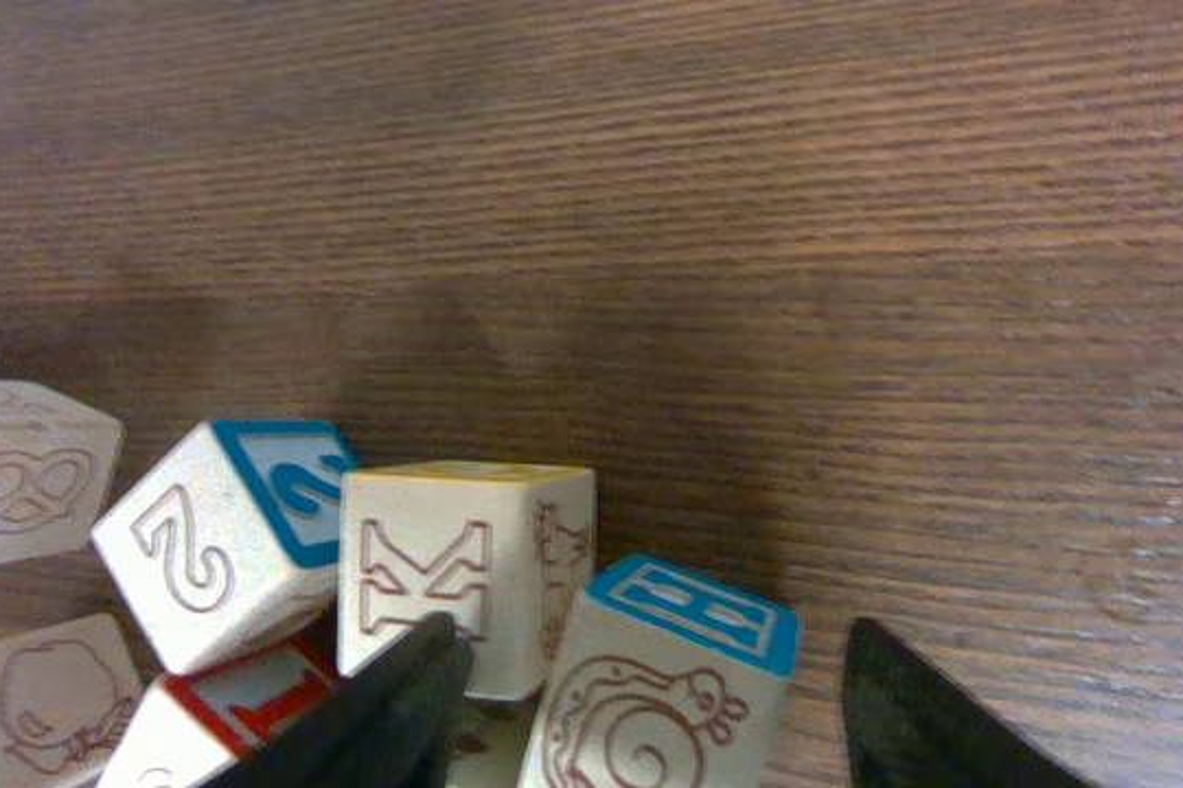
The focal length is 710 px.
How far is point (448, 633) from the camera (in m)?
0.088
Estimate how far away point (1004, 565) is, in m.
0.111
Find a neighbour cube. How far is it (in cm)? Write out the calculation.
Position in the image: (220, 535)
Opposite edges: (189, 437), (296, 630)
Size in the image = sqrt((296 - 189)^2 + (630 - 437)^2) = 221 px
Actual size: about 3.8 cm
Distance = focal length * actual size / size in the image = 710 * 3.8 / 221 = 12.2 cm
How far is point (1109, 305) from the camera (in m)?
0.109
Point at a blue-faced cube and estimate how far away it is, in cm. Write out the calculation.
Position in the image: (678, 655)
Opposite edges: (554, 661), (773, 730)
Size in the image = sqrt((773 - 554)^2 + (730 - 661)^2) = 230 px
Actual size: about 3.0 cm
Distance = focal length * actual size / size in the image = 710 * 3.0 / 230 = 9.3 cm
